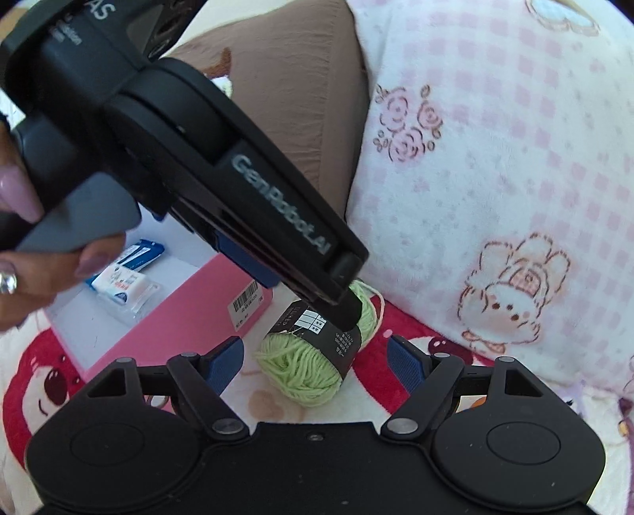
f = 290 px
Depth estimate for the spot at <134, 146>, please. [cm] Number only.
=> 6.5
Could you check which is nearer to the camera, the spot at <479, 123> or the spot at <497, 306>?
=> spot at <479, 123>
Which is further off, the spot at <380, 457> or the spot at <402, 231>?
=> spot at <402, 231>
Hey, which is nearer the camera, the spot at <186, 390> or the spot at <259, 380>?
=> spot at <186, 390>
